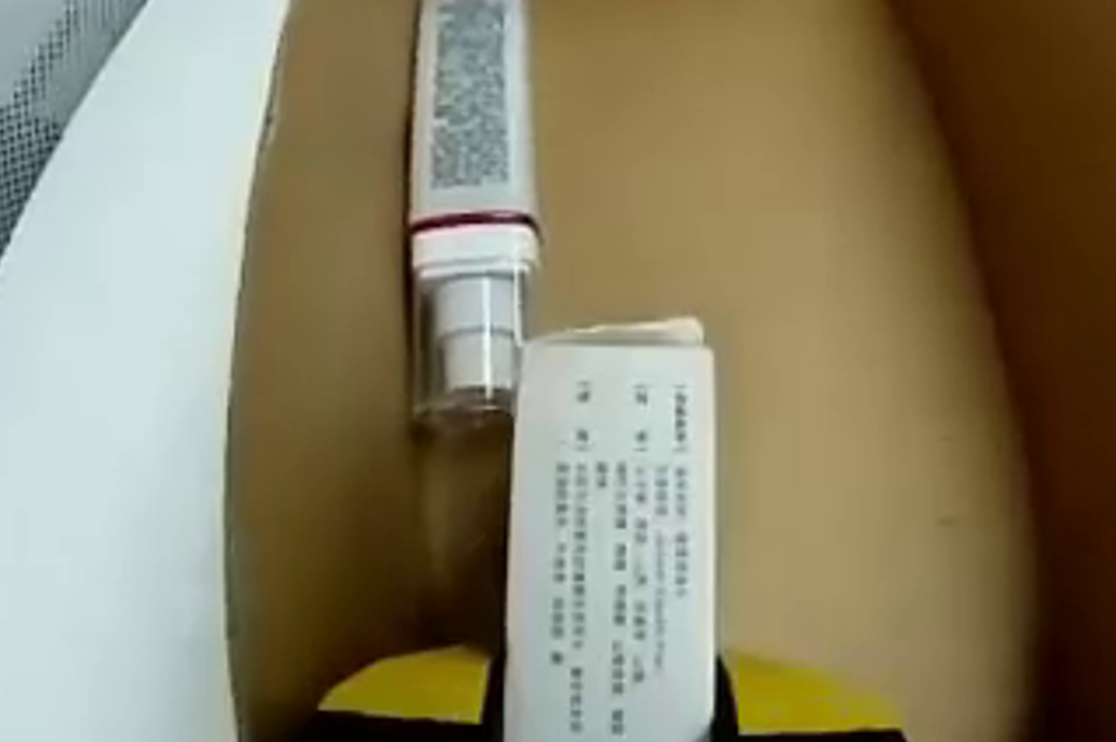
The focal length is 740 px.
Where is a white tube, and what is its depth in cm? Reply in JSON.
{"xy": [474, 197], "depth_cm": 15.5}
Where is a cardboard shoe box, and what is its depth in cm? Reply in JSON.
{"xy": [893, 106], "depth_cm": 19.6}
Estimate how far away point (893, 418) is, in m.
0.165
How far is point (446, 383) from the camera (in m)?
0.150
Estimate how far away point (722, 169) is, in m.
0.188
